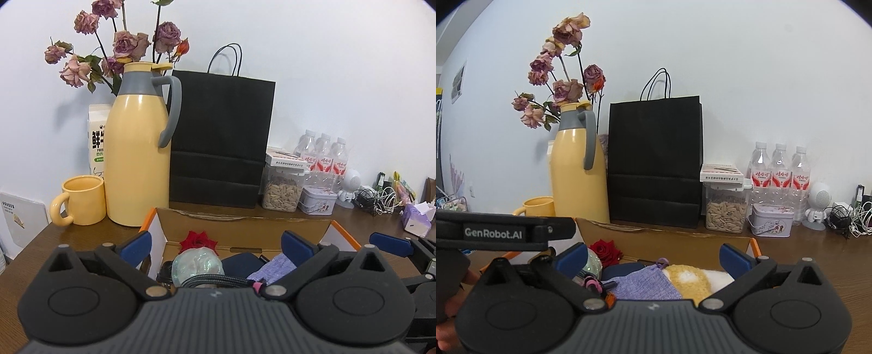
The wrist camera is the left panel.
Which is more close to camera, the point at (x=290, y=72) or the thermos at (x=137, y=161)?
The thermos at (x=137, y=161)
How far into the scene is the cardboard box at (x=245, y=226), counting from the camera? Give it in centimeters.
33.5 cm
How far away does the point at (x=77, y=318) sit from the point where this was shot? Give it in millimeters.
38 mm
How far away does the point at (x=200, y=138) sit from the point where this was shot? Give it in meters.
0.484 m
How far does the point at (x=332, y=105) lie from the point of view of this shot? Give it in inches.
22.2 in
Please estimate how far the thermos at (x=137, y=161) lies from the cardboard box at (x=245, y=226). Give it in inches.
8.6 in
